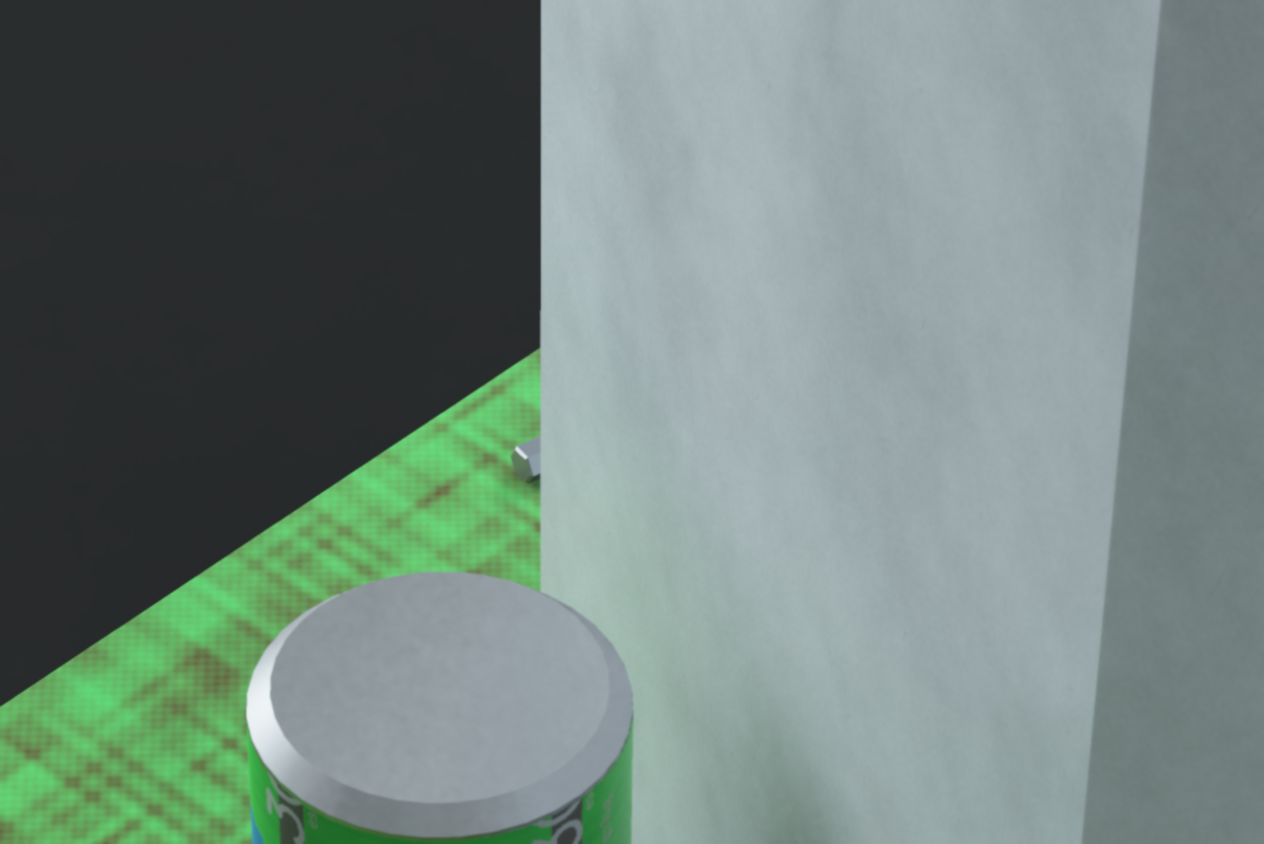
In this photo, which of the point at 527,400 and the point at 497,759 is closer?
the point at 497,759

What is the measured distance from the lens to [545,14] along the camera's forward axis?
37.13 inches

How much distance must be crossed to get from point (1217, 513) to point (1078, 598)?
0.07 m

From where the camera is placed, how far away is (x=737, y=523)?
2.950ft

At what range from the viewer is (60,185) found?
2.30 m

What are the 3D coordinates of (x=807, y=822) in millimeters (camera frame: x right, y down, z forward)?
(30, 69, 898)

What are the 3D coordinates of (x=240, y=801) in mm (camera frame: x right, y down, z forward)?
(-78, 76, 1042)

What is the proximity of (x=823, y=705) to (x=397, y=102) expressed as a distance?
1492mm

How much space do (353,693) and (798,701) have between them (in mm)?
76

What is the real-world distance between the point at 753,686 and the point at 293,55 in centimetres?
149.0

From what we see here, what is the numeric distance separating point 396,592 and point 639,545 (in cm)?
6.8

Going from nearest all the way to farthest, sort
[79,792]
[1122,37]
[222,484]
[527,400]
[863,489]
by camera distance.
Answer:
[1122,37] → [863,489] → [79,792] → [527,400] → [222,484]

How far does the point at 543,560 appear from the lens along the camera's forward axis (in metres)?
1.03

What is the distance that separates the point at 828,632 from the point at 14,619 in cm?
125.0

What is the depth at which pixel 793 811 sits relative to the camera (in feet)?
2.97

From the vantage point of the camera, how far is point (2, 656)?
6.772 feet

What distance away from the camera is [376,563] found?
1.10 m

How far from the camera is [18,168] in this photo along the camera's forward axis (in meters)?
2.31

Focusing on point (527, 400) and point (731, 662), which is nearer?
point (731, 662)

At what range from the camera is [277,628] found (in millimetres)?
1082

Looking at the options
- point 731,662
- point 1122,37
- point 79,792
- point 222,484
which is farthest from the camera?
point 222,484

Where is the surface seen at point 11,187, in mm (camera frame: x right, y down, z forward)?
(-273, -103, 2297)
